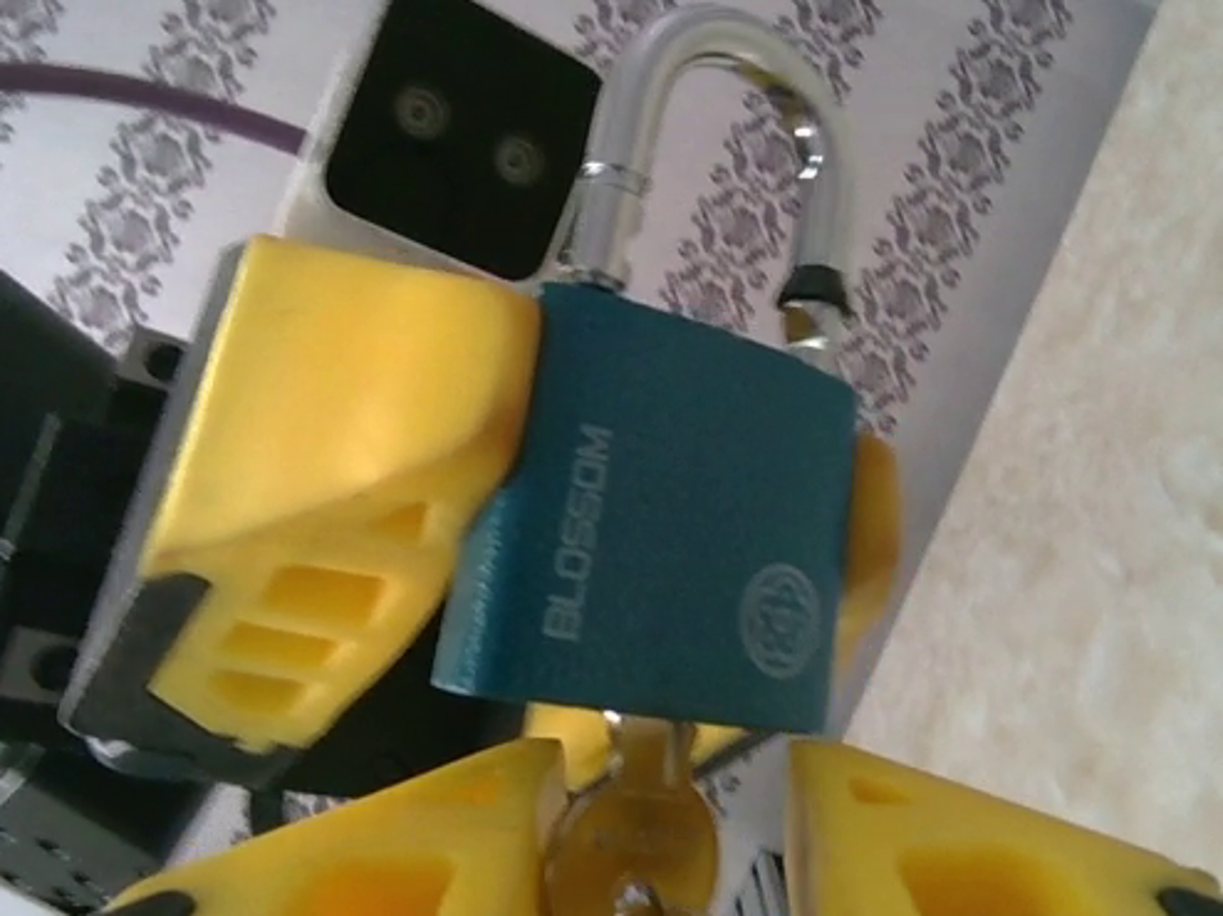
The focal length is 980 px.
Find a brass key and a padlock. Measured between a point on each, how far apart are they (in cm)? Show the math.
Brass key: pixel (617, 870), depth ≈ 8.2 cm
Padlock: pixel (662, 523), depth ≈ 8.2 cm
Gap across the image ≈ 3.0 cm
Depth gap = 8.2 − 8.2 = 0.0 cm
Straight-line distance = √(gap across the image² + depth gap²) = √(3.0² + 0.0²) = 3.0 cm
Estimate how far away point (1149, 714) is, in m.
0.368
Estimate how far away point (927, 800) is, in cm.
7.7
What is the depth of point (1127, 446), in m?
0.466
